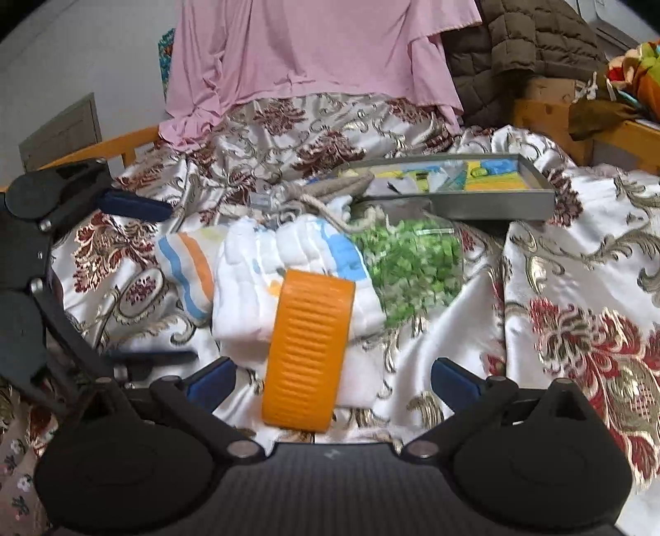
Prompt: Need to know the nearer one: the grey tray at (495,206) or the point at (279,59).
Response: grey tray at (495,206)

Prompt: Determine the additional camera distance of the point at (184,212) over the point at (417,507). I need it in centimeters. Digits only.
Response: 41.1

Prompt: What is the true 3D distance from the white quilted cloth at (252,285) to the point at (417,507) (centimeters)? Digits only.
Response: 18.7

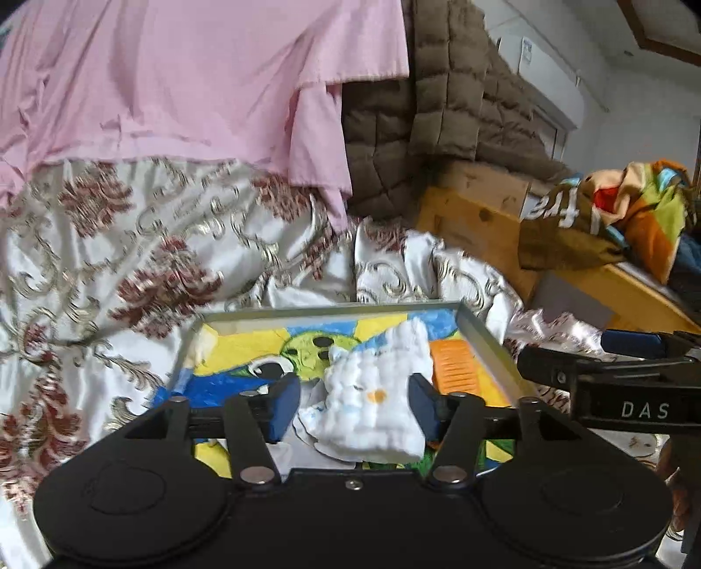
Prompt: Need to know the nearer one: the brown quilted jacket at (438,108) or the shallow grey-rimmed tray at (332,311).
Response: shallow grey-rimmed tray

Prompt: Determine the additional camera distance of the pink garment at (197,86) over the white quilted cloth at (379,406). I need it in centimeters. Digits only.
Response: 41.7

Prompt: What is the true 3D distance from the brown quilted jacket at (438,108) to the pink garment at (197,86) (centimeters)? Digits only.
Response: 63.5

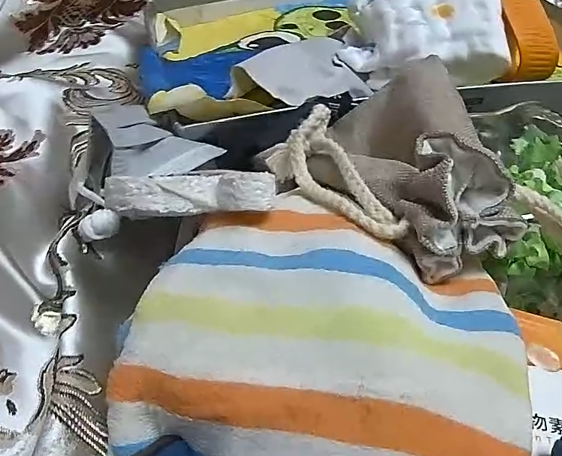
Prompt: Need to know the nearer one: the striped towel at (319,374) or the metal tray at (559,95).
Response: striped towel

Prompt: What is the true 3D distance from the striped towel at (319,374) to the white knitted cloth at (431,20) (centimeters)? Digits only.
Response: 30.5

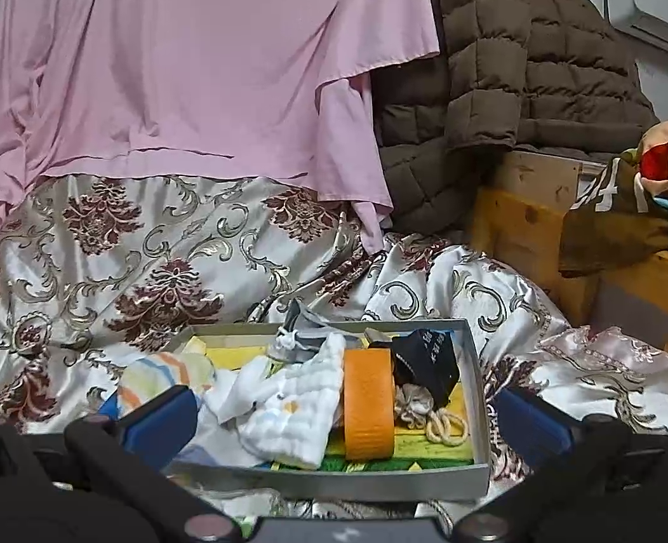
Prompt: Need to know the nearer one: the floral satin bedspread at (101,273) or the grey shallow box at (374,479).
Response: grey shallow box

Prompt: What is the true 3D distance from the grey sock at (307,335) to the orange roll at (369,400) (centimeters)? Digits only.
Response: 9.5

